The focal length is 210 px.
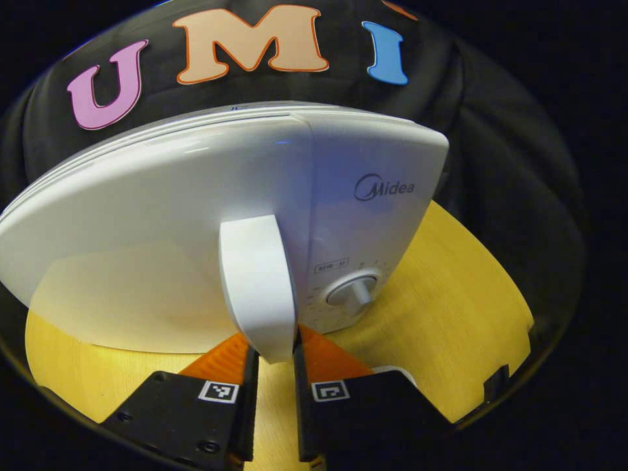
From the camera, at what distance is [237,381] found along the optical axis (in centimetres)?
6.5

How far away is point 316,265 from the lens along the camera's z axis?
0.334ft

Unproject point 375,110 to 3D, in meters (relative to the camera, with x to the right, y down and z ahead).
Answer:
(0.183, -0.375, 0.450)

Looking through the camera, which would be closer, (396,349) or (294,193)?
(294,193)

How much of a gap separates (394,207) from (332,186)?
0.035 meters

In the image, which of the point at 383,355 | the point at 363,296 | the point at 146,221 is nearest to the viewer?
the point at 146,221

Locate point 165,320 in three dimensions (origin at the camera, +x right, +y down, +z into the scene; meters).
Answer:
(-0.097, 0.067, 0.104)

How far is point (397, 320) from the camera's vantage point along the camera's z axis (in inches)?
9.64

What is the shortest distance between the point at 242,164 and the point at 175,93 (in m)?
0.487

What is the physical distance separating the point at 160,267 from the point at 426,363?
30.1cm

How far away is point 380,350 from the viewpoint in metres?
0.211

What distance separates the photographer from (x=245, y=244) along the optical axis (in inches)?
2.43

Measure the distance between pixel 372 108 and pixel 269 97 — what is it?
10.61 inches

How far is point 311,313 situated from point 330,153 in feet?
0.412

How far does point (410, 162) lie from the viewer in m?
0.074

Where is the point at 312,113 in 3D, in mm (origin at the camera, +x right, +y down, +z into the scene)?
(2, -50, 64)

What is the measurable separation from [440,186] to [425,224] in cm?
39.1

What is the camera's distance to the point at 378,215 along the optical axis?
0.090 metres

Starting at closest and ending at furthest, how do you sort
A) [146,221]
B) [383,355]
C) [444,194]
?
1. [146,221]
2. [383,355]
3. [444,194]

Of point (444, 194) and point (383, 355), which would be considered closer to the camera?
point (383, 355)

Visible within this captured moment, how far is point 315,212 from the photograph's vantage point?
0.256 ft

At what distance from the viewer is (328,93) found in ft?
1.288

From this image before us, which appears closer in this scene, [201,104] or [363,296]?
[363,296]
